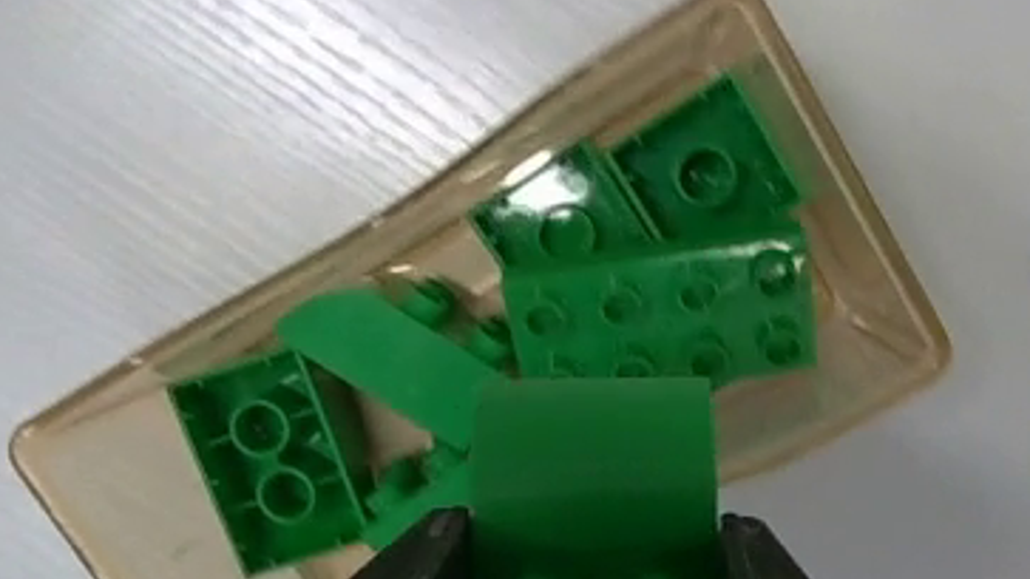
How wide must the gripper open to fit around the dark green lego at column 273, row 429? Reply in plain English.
3.7 cm
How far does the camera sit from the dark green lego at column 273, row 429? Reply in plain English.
It's about 25.2 cm away.
